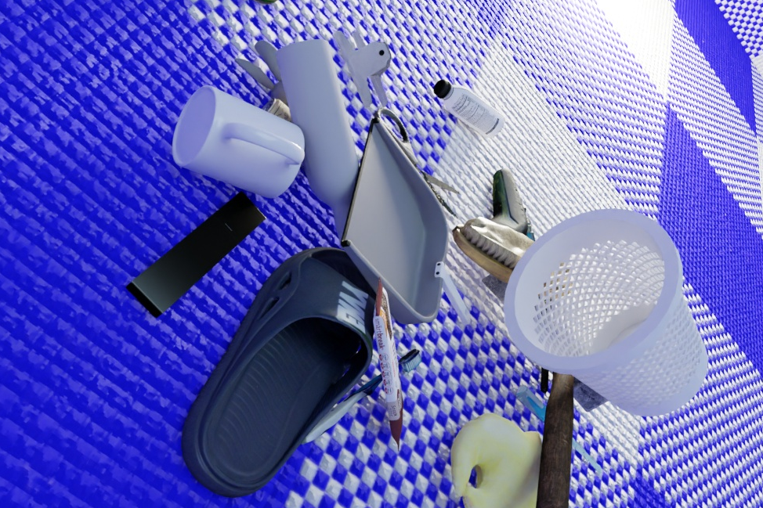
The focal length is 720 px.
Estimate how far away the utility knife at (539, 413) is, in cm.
90.5
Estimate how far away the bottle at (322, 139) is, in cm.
69.1
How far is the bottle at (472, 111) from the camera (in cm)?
98.8
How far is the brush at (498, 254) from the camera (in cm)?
87.3
